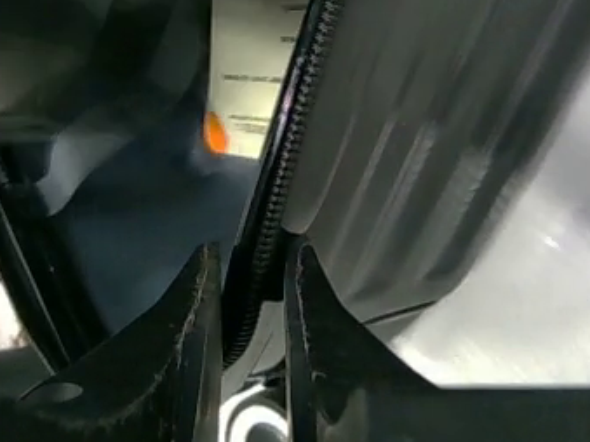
I want to know how far the grey shell at (505, 65) is from the camera. (in metres) Number only.
0.162
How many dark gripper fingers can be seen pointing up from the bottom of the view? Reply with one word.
Two
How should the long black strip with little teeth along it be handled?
Gently, without bending or snagging the teeth
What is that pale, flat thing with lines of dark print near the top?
A printed paper or label
